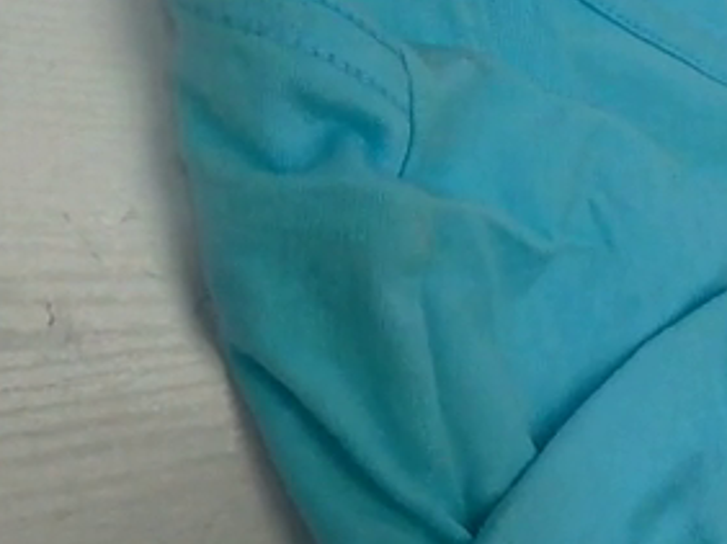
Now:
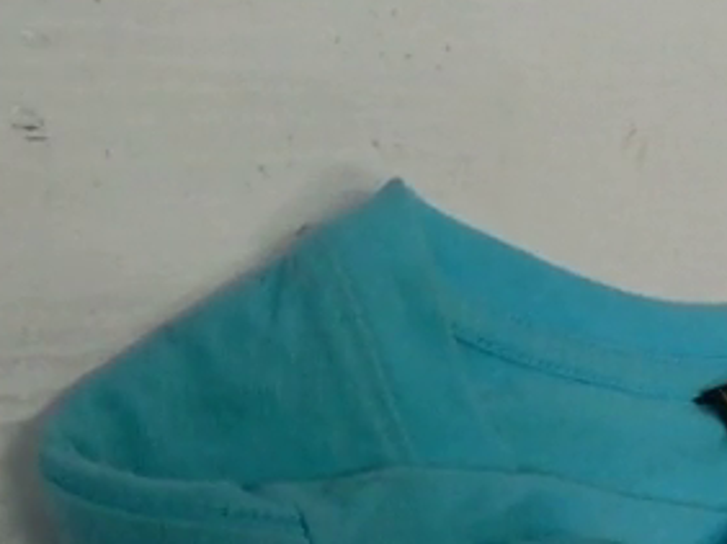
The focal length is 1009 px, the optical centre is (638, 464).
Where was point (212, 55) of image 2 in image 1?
out of view
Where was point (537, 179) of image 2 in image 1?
out of view
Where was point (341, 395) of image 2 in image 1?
out of view
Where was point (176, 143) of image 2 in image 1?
out of view
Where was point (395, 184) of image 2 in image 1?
out of view
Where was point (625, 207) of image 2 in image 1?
out of view
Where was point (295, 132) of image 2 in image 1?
out of view
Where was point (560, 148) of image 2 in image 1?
out of view
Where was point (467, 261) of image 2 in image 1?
out of view
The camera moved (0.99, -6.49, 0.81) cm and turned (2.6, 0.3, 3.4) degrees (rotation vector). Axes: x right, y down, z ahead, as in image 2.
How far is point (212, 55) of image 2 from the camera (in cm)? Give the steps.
In image 1: out of view, so can't triangulate
Depth by eye ~ 16.8 cm
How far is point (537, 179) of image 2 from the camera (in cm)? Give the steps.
In image 1: out of view, so can't triangulate
Depth by eye ~ 21.3 cm
